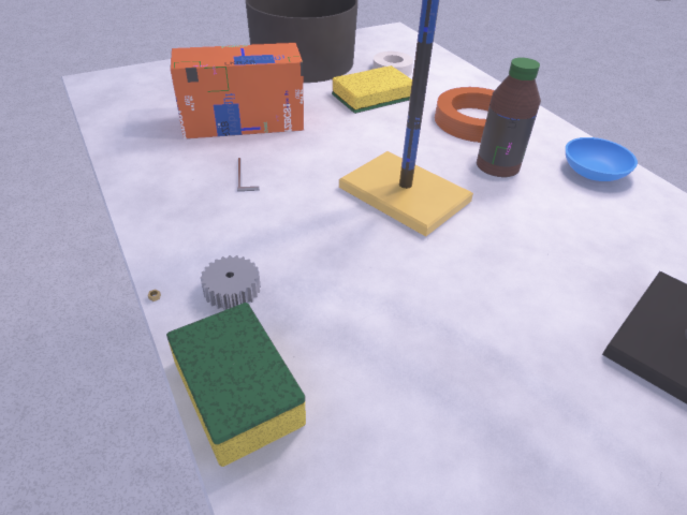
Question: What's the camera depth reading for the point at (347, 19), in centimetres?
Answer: 77.3 cm

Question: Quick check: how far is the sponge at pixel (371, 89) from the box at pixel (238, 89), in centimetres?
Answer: 19.3 cm

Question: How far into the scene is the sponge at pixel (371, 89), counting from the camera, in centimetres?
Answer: 73.6 cm

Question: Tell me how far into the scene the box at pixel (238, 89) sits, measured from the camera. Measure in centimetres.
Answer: 64.2 cm

